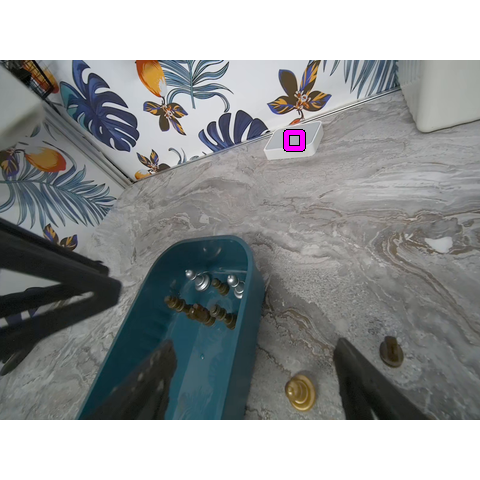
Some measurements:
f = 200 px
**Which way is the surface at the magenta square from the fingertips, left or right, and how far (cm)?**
6.9 cm to the right

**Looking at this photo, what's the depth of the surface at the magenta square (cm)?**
38.9 cm

